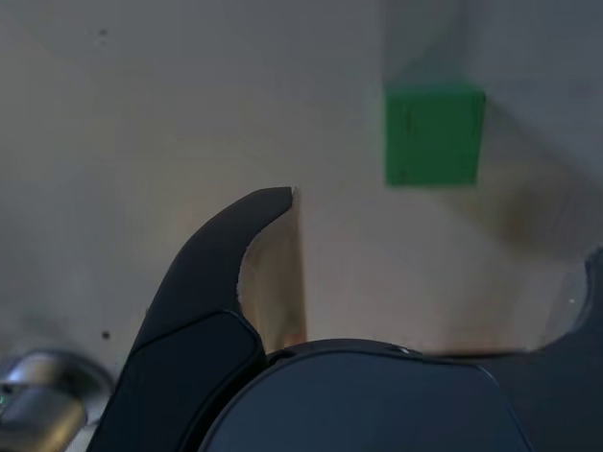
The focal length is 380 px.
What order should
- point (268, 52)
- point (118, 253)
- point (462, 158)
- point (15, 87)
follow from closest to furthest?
point (462, 158)
point (268, 52)
point (15, 87)
point (118, 253)

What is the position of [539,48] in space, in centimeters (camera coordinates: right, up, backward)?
(10.9, 8.2, -17.3)

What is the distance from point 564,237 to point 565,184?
0.111 ft

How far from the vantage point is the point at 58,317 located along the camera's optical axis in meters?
0.32

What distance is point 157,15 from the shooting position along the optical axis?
190 millimetres

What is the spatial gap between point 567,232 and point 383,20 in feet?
0.51

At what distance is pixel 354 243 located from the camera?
0.24 metres

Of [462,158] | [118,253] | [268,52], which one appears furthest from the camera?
[118,253]

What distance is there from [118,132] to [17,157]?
8.1 cm

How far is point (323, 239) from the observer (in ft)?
0.79

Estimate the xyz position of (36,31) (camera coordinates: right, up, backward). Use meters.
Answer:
(-0.145, 0.107, -0.202)

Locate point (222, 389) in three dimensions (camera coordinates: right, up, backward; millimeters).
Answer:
(-13, -27, -61)

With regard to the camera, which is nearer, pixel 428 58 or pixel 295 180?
pixel 428 58

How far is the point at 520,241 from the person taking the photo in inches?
8.70

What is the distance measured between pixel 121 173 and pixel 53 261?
0.11 metres

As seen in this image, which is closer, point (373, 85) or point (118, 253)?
point (373, 85)

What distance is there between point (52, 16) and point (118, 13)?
0.04 metres

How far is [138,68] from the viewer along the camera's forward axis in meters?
0.20

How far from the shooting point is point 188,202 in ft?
0.80

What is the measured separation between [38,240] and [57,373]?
5.43 inches

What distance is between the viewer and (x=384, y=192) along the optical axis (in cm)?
21.9

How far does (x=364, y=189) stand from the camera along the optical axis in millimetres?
220

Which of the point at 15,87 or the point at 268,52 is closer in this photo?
the point at 268,52
